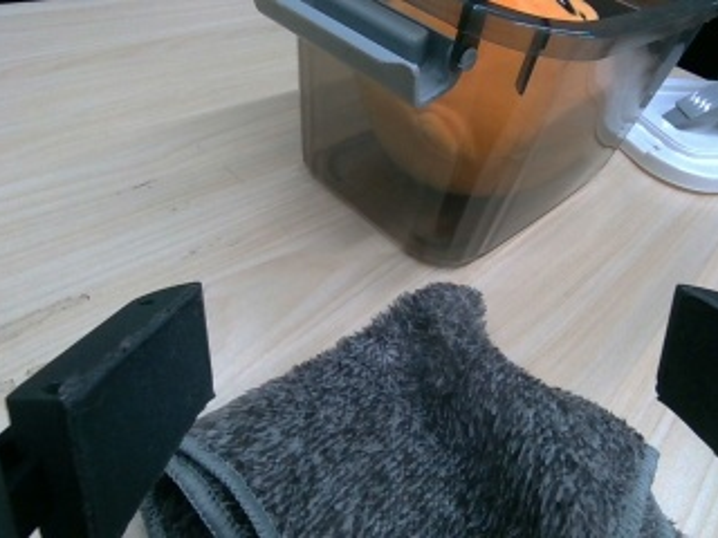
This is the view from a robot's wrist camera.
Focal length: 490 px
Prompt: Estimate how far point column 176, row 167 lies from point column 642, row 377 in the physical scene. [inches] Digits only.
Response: 11

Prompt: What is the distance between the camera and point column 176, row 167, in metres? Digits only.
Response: 0.28

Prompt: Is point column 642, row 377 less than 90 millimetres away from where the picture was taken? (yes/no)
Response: No.

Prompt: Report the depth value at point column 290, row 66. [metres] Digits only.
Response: 0.39

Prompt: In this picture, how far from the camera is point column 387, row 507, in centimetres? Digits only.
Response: 14

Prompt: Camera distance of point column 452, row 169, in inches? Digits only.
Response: 8

